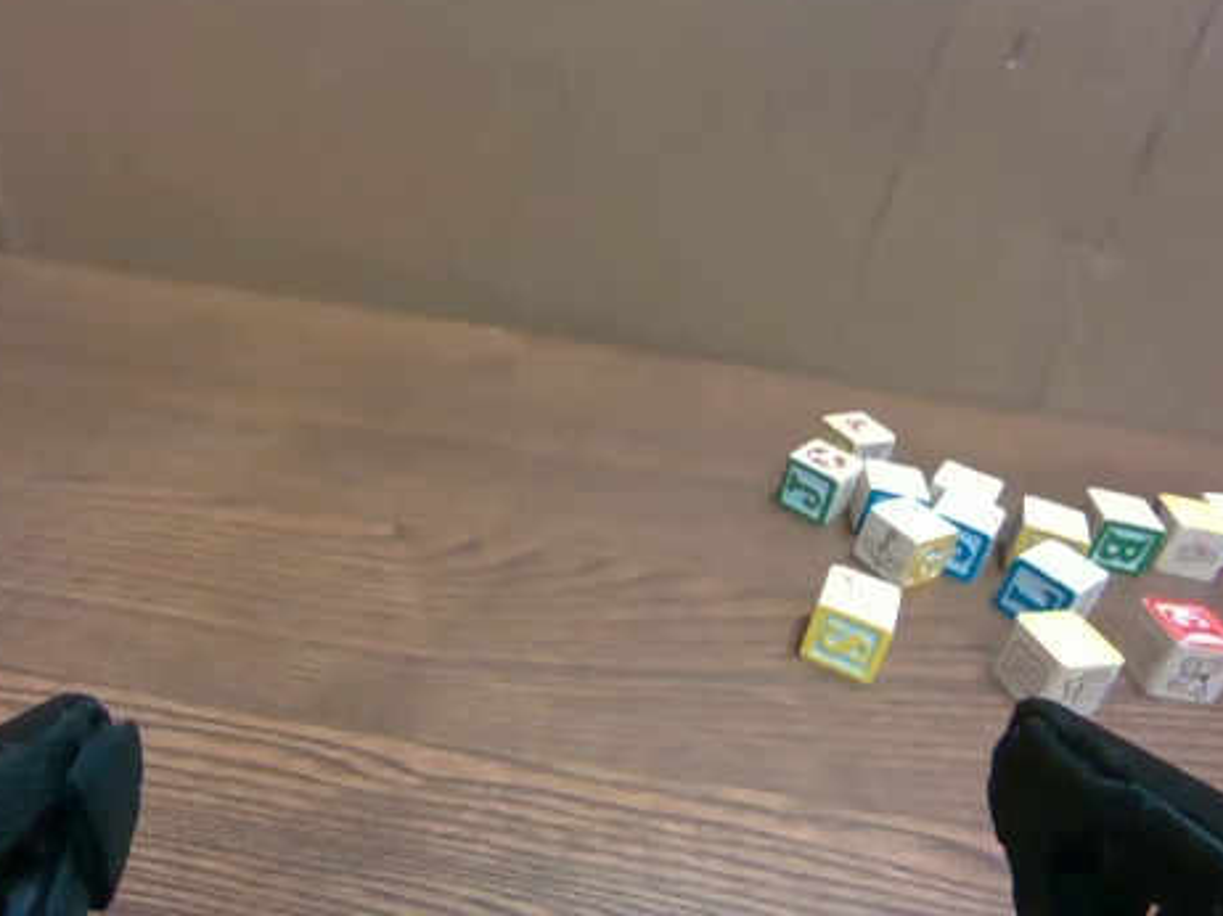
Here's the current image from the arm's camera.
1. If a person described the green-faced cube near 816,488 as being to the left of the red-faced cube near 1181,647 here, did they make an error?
no
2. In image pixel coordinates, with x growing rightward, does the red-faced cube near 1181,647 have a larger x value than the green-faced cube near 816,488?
yes
